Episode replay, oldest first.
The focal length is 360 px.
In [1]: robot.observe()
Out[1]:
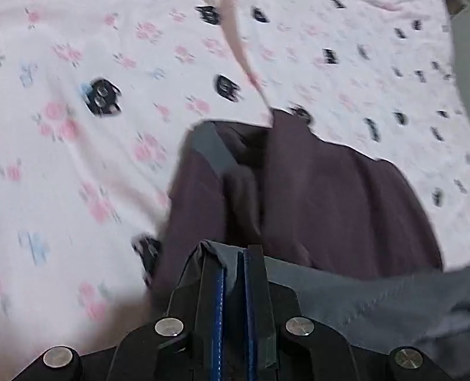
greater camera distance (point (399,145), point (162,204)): point (399,145)
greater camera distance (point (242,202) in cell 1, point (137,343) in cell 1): point (242,202) in cell 1
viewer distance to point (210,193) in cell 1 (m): 0.234
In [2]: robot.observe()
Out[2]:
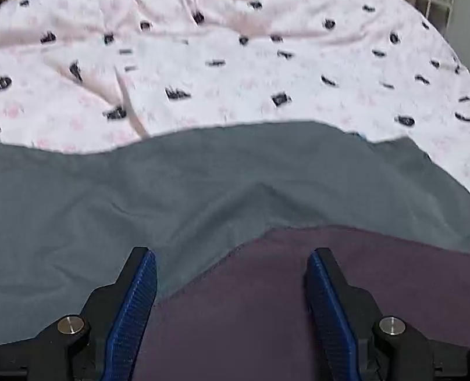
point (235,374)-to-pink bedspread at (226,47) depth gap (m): 0.520
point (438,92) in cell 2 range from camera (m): 0.563
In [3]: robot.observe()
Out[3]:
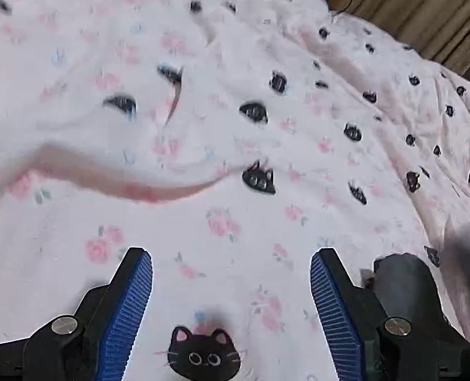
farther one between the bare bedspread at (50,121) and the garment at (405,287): garment
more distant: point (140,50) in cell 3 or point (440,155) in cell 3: point (440,155) in cell 3
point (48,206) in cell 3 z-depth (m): 0.138
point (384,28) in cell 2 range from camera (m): 0.745
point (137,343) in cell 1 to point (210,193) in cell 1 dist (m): 0.172
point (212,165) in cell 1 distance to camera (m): 0.248
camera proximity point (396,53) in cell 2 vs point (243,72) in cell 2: point (243,72) in cell 2
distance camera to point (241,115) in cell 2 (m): 0.375
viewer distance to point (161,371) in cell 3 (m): 0.122
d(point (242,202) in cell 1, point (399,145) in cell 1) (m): 0.358
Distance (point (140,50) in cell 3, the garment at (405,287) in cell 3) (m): 0.275
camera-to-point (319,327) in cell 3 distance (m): 0.192
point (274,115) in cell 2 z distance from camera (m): 0.378
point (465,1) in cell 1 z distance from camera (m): 1.640
